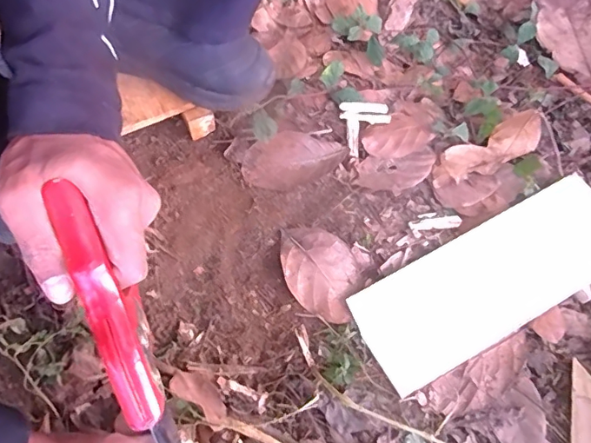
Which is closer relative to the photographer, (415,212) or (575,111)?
(415,212)

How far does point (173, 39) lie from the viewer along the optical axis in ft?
1.659

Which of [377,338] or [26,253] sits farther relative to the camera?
[377,338]

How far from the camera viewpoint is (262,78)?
533 millimetres

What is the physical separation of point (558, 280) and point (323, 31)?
413 millimetres

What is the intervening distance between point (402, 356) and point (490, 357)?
0.087 meters

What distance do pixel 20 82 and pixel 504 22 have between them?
60.6 centimetres

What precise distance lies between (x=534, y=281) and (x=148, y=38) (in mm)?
473

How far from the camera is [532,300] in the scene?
1.692 ft

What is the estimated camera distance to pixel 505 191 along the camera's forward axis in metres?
0.568

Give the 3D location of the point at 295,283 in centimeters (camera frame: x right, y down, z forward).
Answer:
(0.1, 6.5, 52.5)

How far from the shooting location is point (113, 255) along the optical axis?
27.0 cm

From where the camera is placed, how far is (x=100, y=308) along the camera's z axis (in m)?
0.266

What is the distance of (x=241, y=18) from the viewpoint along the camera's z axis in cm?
48.8

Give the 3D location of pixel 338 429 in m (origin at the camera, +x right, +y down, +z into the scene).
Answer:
(0.040, 0.192, 0.459)

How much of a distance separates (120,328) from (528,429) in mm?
395

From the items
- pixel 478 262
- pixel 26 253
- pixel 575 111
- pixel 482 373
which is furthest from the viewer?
pixel 575 111

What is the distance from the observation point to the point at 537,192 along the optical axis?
55.6cm

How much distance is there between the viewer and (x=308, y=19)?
2.150 feet

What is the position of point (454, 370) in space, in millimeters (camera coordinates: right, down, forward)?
(157, 147, 490)

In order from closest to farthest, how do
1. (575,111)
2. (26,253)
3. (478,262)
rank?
1. (26,253)
2. (478,262)
3. (575,111)

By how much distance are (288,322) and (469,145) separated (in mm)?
298

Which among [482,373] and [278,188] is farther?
[278,188]
